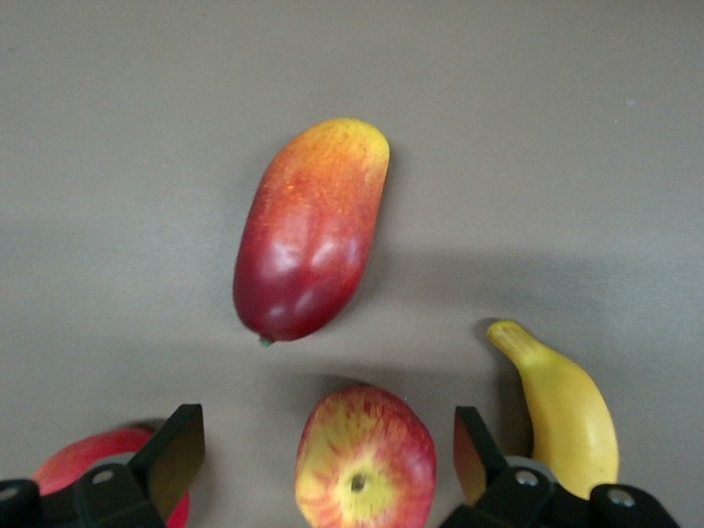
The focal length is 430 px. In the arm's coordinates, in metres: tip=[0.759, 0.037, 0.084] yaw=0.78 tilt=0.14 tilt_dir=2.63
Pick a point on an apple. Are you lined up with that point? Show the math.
Apple: at (365, 455)
Going straight down, the gripper lands at: (338, 399)
Error right in the picture ≈ 0.013 m
Error up in the picture ≈ -0.020 m
Picture right, in the arm's axes = (cos(yaw), sin(yaw)) = (cos(0.78), sin(0.78)) = (0.711, 0.703)
Picture up, in the arm's axes = (-sin(yaw), cos(yaw)) = (-0.703, 0.711)
Move = error right * picture right + error up * picture up = 0.013 * (0.711, 0.703) + (-0.020) * (-0.703, 0.711) = (0.023, -0.005) m
Target = tip + move = (0.759, 0.037) + (0.023, -0.005) = (0.782, 0.032) m
Length of the move = sqrt(0.023^2 + (-0.005)^2) = 0.024 m
Lined up (within 0.02 m)? 0.024 >= 0.02, so no
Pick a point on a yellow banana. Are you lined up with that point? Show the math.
Yellow banana: at (561, 413)
Going straight down, the gripper lands at: (338, 399)
Error right in the picture ≈ 0.112 m
Error up in the picture ≈ -0.011 m
Picture right, in the arm's axes = (cos(yaw), sin(yaw)) = (cos(0.78), sin(0.78)) = (0.711, 0.703)
Picture up, in the arm's axes = (-sin(yaw), cos(yaw)) = (-0.703, 0.711)
Move = error right * picture right + error up * picture up = 0.112 * (0.711, 0.703) + (-0.011) * (-0.703, 0.711) = (0.087, 0.071) m
Target = tip + move = (0.759, 0.037) + (0.087, 0.071) = (0.846, 0.108) m
Length of the move = sqrt(0.087^2 + 0.071^2) = 0.112 m
Lined up (within 0.02 m)? 0.112 >= 0.02, so no
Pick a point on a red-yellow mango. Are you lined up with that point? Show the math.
Red-yellow mango: at (310, 231)
Going straight down, the gripper lands at: (338, 399)
Error right in the picture ≈ -0.011 m
Error up in the picture ≈ 0.081 m
Picture right, in the arm's axes = (cos(yaw), sin(yaw)) = (cos(0.78), sin(0.78)) = (0.711, 0.703)
Picture up, in the arm's axes = (-sin(yaw), cos(yaw)) = (-0.703, 0.711)
Move = error right * picture right + error up * picture up = -0.011 * (0.711, 0.703) + 0.081 * (-0.703, 0.711) = (-0.065, 0.050) m
Target = tip + move = (0.759, 0.037) + (-0.065, 0.050) = (0.694, 0.087) m
Length of the move = sqrt((-0.065)^2 + 0.050^2) = 0.082 m
Lined up (within 0.02 m)? 0.082 >= 0.02, so no
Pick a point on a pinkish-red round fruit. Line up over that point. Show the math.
Pinkish-red round fruit: at (83, 452)
Going straight down, the gripper lands at: (338, 399)
Error right in the picture ≈ -0.129 m
Error up in the picture ≈ -0.025 m
Picture right, in the arm's axes = (cos(yaw), sin(yaw)) = (cos(0.78), sin(0.78)) = (0.711, 0.703)
Picture up, in the arm's axes = (-sin(yaw), cos(yaw)) = (-0.703, 0.711)
Move = error right * picture right + error up * picture up = -0.129 * (0.711, 0.703) + (-0.025) * (-0.703, 0.711) = (-0.074, -0.108) m
Target = tip + move = (0.759, 0.037) + (-0.074, -0.108) = (0.685, -0.071) m
Length of the move = sqrt((-0.074)^2 + (-0.108)^2) = 0.131 m
Already lined up (within 0.02 m)? 0.131 >= 0.02, so no
